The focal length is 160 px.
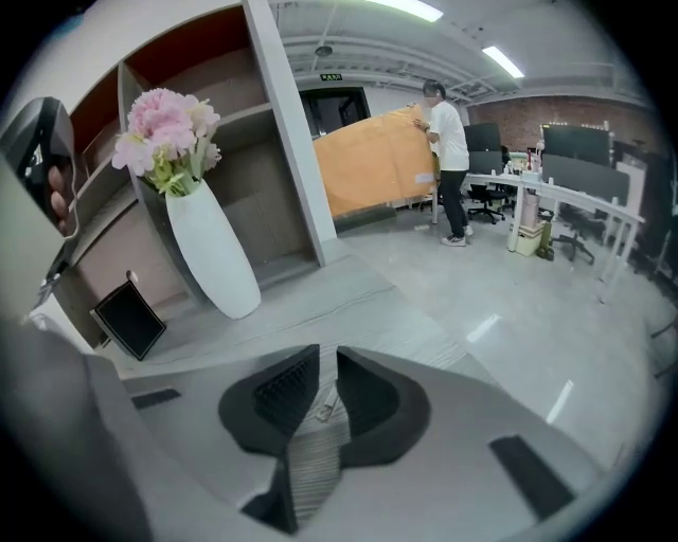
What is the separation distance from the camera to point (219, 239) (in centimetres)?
16.6

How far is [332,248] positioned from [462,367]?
31.5 cm

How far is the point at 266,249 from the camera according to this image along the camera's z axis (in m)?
0.374

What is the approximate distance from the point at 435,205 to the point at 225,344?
2769mm

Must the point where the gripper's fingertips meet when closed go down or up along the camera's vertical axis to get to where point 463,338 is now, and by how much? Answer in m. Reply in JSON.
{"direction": "down", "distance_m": 0.334}

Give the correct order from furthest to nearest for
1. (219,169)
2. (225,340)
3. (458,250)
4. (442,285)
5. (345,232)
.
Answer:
1. (345,232)
2. (458,250)
3. (442,285)
4. (219,169)
5. (225,340)

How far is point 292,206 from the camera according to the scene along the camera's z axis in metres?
0.348

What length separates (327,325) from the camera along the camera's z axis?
0.557 ft

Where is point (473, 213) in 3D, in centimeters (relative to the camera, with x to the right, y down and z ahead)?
(253.2, -105.4, 229.0)

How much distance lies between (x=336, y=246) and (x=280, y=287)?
0.166m

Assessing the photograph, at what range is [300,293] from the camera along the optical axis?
0.234m

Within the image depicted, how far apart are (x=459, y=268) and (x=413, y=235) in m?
0.882

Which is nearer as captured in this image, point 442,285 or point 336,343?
point 336,343

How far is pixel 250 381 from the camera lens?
0.053 meters

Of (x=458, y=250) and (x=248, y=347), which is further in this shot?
(x=458, y=250)

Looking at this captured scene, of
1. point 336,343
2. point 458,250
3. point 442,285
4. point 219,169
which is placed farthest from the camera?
point 458,250

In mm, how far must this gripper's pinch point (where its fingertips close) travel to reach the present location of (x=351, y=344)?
45

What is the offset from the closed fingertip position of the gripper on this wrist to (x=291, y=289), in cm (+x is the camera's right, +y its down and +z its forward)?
(-6.1, -2.3, 14.1)

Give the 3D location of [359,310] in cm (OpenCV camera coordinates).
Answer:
(2.8, 4.6, 17.9)

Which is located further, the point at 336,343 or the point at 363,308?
the point at 363,308

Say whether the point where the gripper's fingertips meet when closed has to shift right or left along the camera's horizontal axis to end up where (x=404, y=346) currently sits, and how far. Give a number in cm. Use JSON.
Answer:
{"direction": "right", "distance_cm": 6.8}

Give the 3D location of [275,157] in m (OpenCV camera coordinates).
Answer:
(-0.128, -0.247, 0.292)

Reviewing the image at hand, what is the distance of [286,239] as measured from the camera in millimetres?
379

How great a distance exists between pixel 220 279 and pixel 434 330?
247 millimetres

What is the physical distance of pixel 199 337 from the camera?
18.6 cm

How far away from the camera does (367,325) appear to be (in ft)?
0.518

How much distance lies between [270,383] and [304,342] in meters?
0.104
